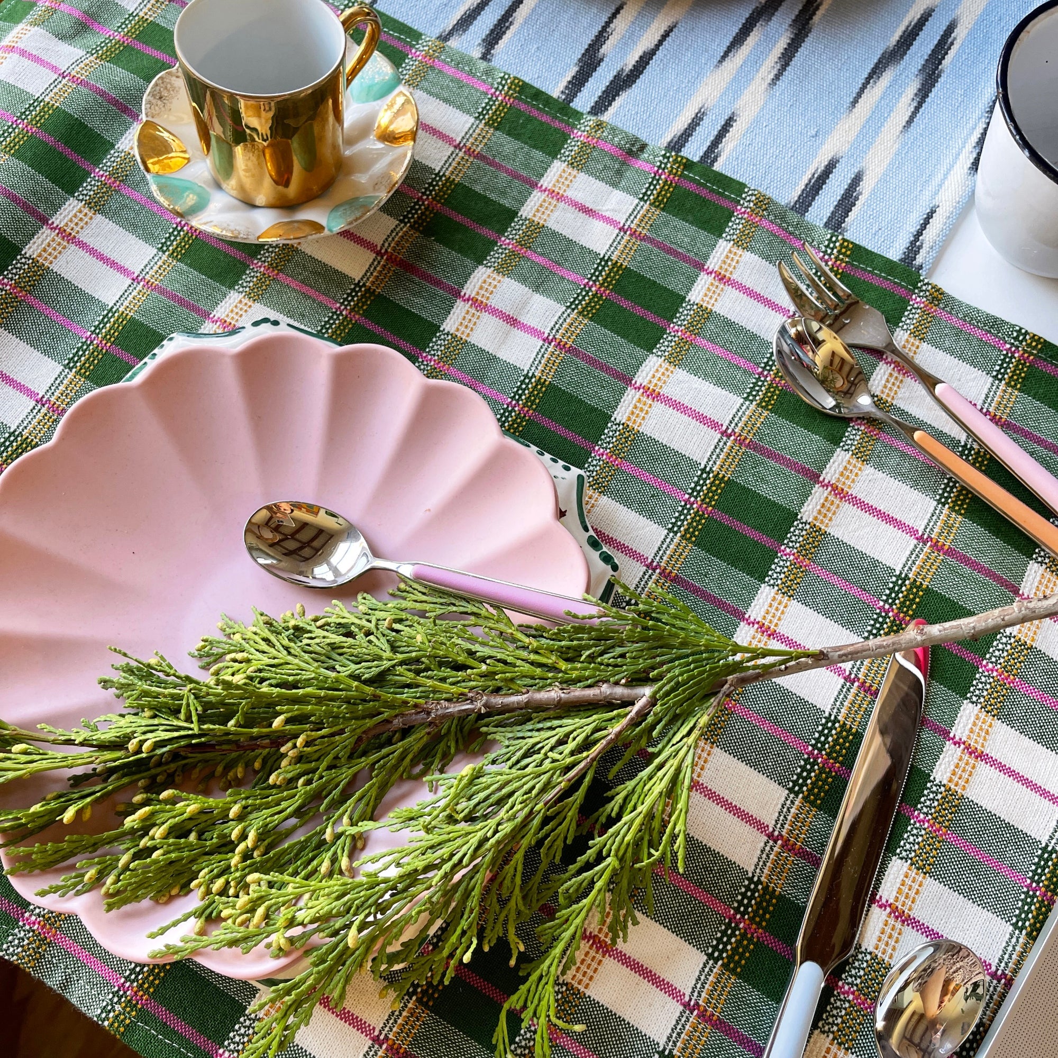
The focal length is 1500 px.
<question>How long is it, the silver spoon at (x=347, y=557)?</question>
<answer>around 14.1 centimeters</answer>
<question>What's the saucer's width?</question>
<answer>around 11.7 centimeters</answer>
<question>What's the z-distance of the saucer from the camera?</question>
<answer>around 64.5 centimeters</answer>
